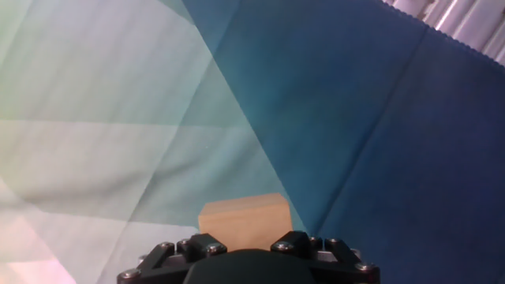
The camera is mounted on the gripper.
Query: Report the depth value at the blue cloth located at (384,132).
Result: 16.2 in
